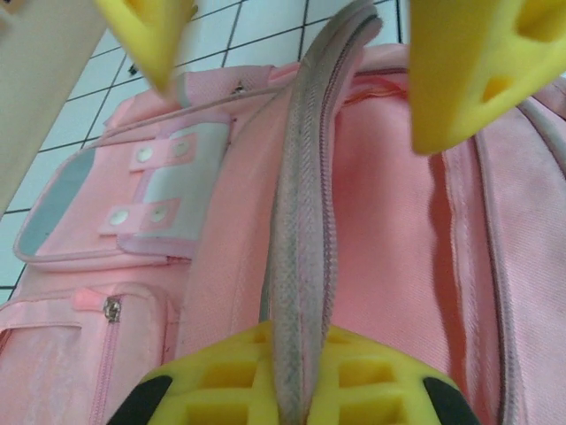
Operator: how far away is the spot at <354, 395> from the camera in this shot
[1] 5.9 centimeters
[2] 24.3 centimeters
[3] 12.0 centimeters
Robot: 1
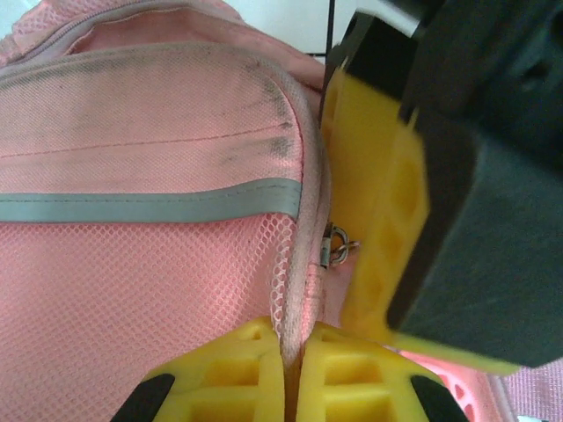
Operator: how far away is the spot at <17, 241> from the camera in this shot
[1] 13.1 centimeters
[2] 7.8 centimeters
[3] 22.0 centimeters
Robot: 1
